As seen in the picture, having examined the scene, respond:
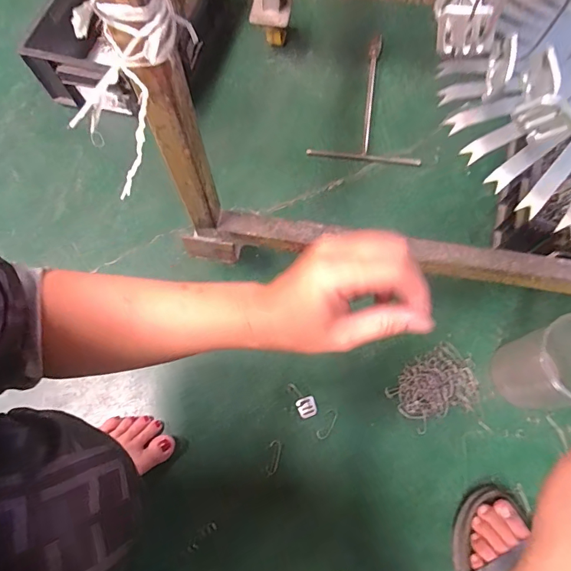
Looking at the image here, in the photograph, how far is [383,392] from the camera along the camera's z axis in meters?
0.596

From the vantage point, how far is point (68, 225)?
692 mm

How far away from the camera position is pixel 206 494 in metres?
0.552

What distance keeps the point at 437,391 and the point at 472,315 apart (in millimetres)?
133

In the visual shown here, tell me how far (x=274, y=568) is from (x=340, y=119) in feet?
2.302

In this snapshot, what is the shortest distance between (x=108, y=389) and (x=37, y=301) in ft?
1.093

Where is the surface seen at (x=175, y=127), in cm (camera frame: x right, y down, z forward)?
(-8.8, -12.7, 33.4)

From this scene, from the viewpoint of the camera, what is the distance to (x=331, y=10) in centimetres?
85.7

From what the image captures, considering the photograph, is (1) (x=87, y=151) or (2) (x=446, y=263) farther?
(1) (x=87, y=151)

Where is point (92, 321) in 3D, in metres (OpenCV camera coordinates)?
(-0.140, 0.026, 0.303)

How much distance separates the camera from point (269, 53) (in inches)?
33.18

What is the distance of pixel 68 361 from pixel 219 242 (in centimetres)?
24.6

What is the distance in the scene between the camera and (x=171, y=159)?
1.258 feet

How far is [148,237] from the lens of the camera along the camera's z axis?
0.689 meters

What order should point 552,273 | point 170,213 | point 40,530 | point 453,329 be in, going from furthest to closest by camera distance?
point 170,213 > point 453,329 > point 552,273 > point 40,530

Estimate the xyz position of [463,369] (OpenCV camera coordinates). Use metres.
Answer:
(0.257, 0.122, 0.603)

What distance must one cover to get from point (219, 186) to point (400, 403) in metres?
0.458

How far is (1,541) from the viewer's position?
206 mm

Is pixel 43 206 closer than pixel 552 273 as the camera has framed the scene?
No

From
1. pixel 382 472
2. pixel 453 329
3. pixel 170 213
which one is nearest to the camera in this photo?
pixel 382 472

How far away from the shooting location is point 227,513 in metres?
0.546

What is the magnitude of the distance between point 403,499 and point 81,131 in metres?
0.792

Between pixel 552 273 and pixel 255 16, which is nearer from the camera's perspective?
pixel 552 273
